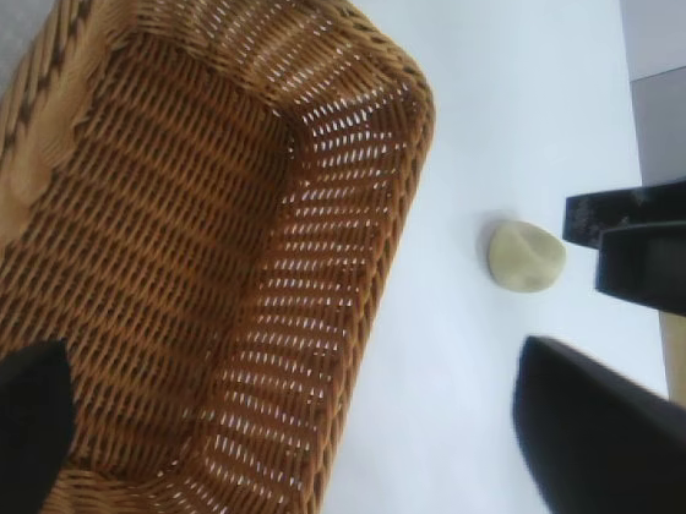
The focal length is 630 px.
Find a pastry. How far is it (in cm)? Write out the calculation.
Position in the image: (526, 253)
Edges: (490, 241), (559, 275)
Apparent span = √((559 − 490)² + (275 − 241)²) = 77 px
Physical span ≈ 5.8 cm
Distance from the camera = focal length × physical span / apparent span = 630 × 5.8 / 77 = 47.5 cm
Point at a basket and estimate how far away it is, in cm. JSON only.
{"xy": [185, 256], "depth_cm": 33.1}
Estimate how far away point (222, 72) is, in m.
0.34
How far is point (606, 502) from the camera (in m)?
0.09
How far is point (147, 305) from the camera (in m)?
0.32
